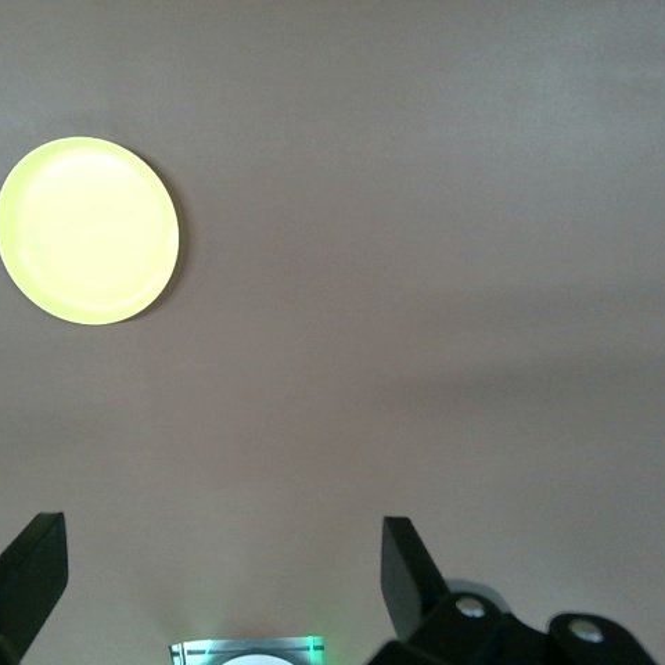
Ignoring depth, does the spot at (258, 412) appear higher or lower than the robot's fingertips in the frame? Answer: Higher.
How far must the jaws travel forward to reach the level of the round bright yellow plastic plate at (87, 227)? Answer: 39.7 cm.
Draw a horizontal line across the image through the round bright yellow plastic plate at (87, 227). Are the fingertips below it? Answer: Yes.
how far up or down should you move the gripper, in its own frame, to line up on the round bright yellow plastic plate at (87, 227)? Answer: 12.3 cm up.
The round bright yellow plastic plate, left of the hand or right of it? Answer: Left.
